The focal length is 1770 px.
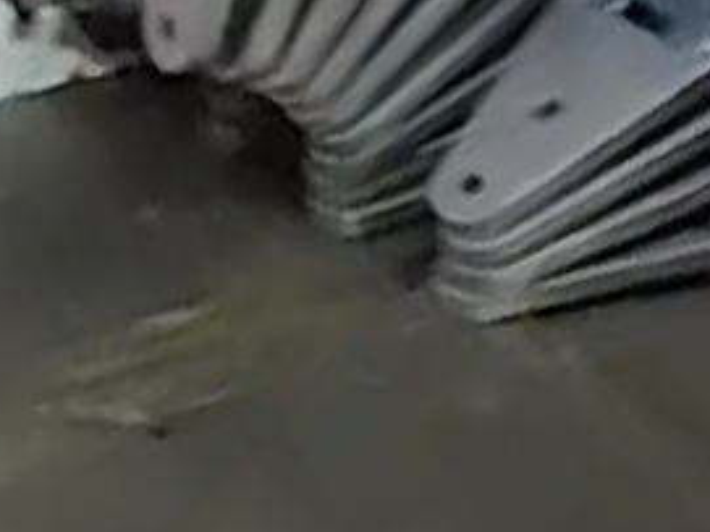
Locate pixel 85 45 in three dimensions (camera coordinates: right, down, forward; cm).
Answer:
(-10.5, -8.6, 68.4)

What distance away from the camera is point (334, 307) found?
59.1 cm

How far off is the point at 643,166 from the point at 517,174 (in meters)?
0.042

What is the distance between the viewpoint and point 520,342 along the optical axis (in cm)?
58.6

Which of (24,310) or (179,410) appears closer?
(179,410)

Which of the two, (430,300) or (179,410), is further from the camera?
(430,300)

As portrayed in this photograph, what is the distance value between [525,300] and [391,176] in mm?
66

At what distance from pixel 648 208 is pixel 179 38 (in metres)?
0.166

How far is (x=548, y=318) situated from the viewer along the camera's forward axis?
59.9cm

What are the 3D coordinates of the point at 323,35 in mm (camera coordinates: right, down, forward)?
(-10, -75, 576)

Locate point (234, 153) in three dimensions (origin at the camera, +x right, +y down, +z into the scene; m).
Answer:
(-0.044, -0.041, 0.646)

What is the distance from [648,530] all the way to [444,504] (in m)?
0.058

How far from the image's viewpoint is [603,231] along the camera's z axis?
59.0 centimetres

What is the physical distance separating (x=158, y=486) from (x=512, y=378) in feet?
0.397

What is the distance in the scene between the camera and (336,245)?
623mm

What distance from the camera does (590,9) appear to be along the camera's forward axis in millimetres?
590

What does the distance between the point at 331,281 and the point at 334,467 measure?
0.317 feet

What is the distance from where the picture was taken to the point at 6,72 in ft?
2.209

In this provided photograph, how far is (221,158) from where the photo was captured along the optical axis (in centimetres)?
64.6

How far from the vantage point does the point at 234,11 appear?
1.830ft
